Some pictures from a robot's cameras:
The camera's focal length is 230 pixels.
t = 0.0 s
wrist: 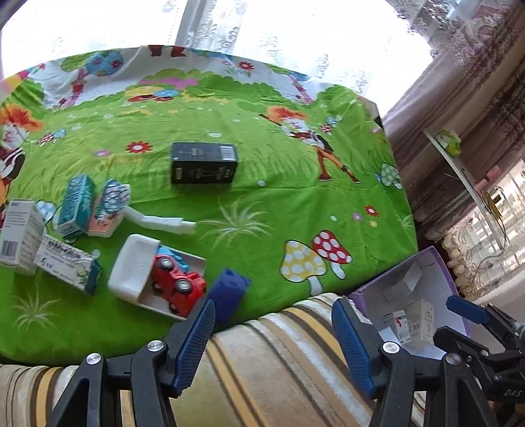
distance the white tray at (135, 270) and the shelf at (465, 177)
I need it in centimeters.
Approximately 118.2cm

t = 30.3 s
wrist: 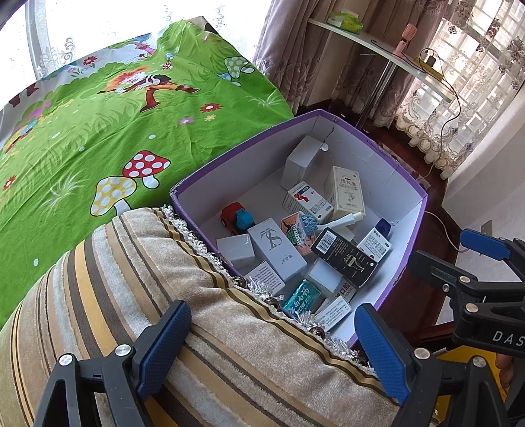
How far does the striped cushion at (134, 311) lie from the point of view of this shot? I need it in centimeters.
Approximately 9.6cm

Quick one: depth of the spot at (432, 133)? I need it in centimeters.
Approximately 119.4cm

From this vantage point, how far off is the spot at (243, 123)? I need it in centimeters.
Approximately 32.3cm

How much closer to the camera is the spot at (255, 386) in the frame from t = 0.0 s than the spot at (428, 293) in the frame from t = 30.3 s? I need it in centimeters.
78.1cm

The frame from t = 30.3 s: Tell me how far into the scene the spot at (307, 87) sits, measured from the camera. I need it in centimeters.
Approximately 122.1cm

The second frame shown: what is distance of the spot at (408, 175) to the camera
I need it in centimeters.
Approximately 32.5cm

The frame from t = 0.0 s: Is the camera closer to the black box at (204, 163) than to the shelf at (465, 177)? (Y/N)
Y

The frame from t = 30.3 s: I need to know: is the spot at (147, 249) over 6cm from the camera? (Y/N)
Y

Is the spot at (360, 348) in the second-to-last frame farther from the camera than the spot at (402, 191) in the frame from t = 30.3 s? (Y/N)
N

